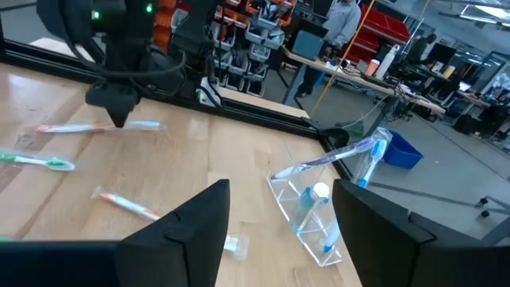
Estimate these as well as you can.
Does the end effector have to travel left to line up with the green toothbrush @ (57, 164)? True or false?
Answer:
True.
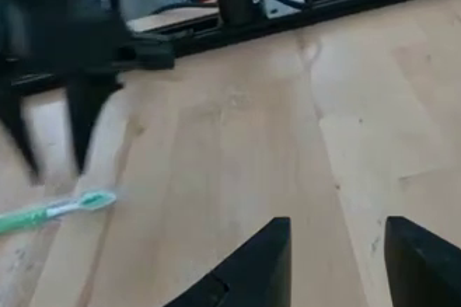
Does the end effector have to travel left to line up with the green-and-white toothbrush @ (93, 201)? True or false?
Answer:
True.
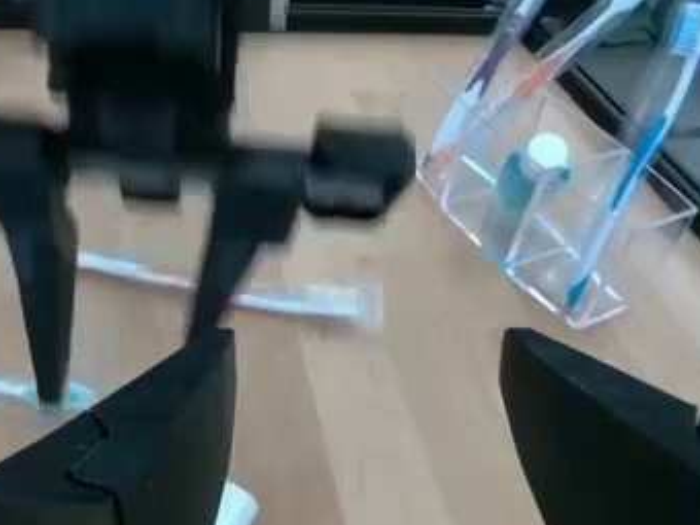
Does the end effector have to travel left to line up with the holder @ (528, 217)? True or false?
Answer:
False.
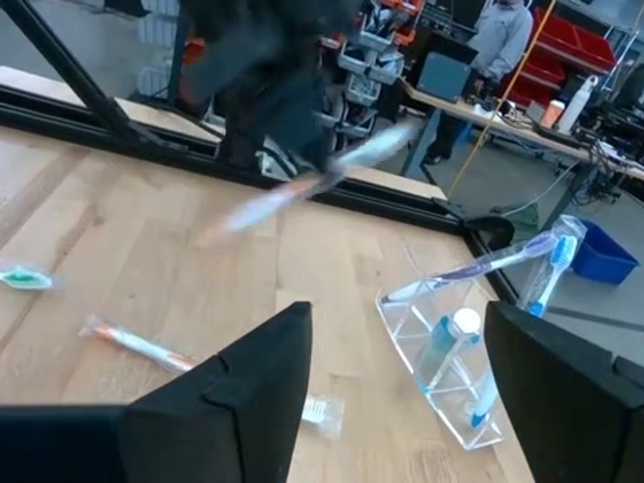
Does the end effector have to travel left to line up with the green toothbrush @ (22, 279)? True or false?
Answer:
True.
